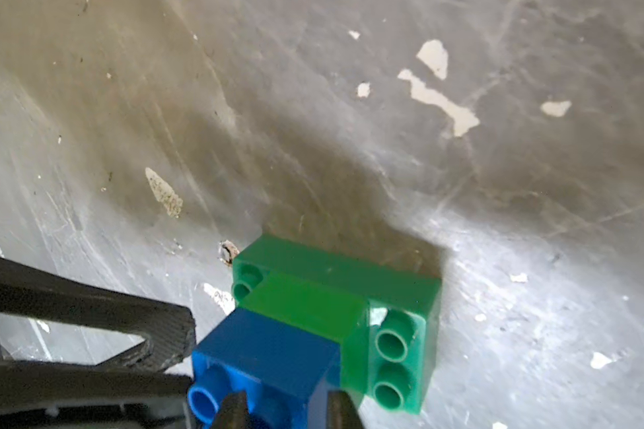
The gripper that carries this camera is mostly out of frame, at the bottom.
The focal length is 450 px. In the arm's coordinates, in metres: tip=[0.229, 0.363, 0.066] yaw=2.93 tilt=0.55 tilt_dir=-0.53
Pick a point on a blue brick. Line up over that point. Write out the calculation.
Blue brick: at (258, 356)
Spot straight below the gripper: (282, 417)
Gap right in the picture ≈ -0.010 m
Gap up in the picture ≈ 0.006 m
Picture right, in the arm's axes = (cos(yaw), sin(yaw)) = (cos(2.93), sin(2.93)) = (-0.978, 0.210)
Picture up, in the arm's axes = (-sin(yaw), cos(yaw)) = (-0.210, -0.978)
Move = gap right × picture right + gap up × picture up = -0.010 × (-0.978, 0.210) + 0.006 × (-0.210, -0.978) = (0.009, -0.008) m
Target = tip + move = (0.229, 0.363) + (0.009, -0.008) = (0.238, 0.355) m
Length of the move = √(0.009² + (-0.008)²) = 0.012 m
Already lined up (within 0.02 m)? 0.012 < 0.02, so yes
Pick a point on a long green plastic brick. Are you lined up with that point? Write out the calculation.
Long green plastic brick: at (403, 296)
Spot straight below the gripper: (282, 417)
Gap right in the picture ≈ 0.013 m
Gap up in the picture ≈ 0.007 m
Picture right, in the arm's axes = (cos(yaw), sin(yaw)) = (cos(2.93), sin(2.93)) = (-0.978, 0.210)
Picture up, in the arm's axes = (-sin(yaw), cos(yaw)) = (-0.210, -0.978)
Move = gap right × picture right + gap up × picture up = 0.013 × (-0.978, 0.210) + 0.007 × (-0.210, -0.978) = (-0.014, -0.004) m
Target = tip + move = (0.229, 0.363) + (-0.014, -0.004) = (0.215, 0.359) m
Length of the move = √((-0.014)² + (-0.004)²) = 0.015 m
Lined up (within 0.02 m)? 0.015 < 0.02, so yes
